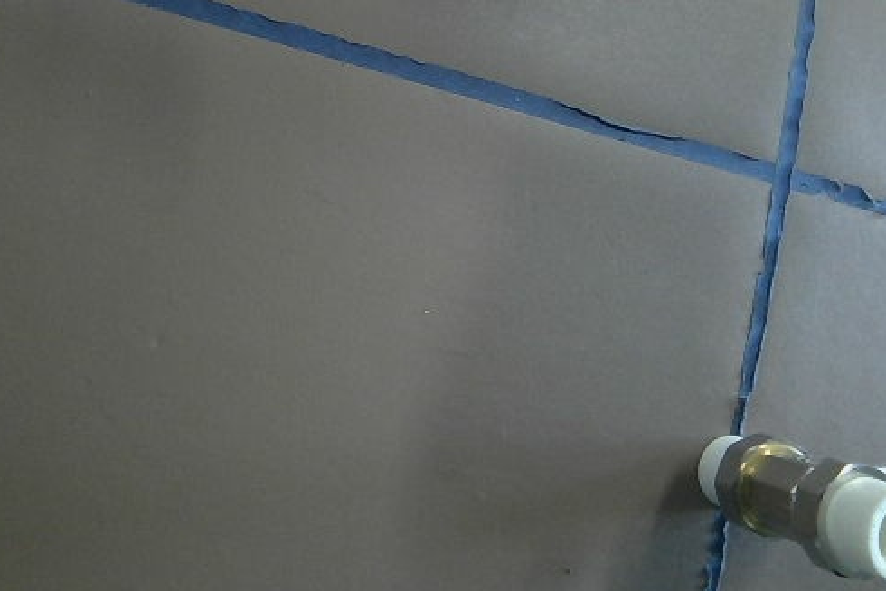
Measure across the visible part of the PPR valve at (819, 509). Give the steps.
True size ~ 3.5 cm
Opposite edges: (808, 553), (834, 459)
Apparent size = sqrt((834 - 808)**2 + (553 - 459)**2) = 98 px
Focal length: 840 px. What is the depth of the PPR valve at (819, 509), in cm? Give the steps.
Distance = focal length * true size / apparent size = 840 * 3.5 / 98 = 30.0 cm
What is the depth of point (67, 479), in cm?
32.3
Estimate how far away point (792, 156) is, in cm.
40.0
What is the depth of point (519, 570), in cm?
35.6
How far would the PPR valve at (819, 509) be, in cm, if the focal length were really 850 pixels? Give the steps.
Distance = focal length * true size / apparent size = 850 * 3.5 / 98 = 30.4 cm
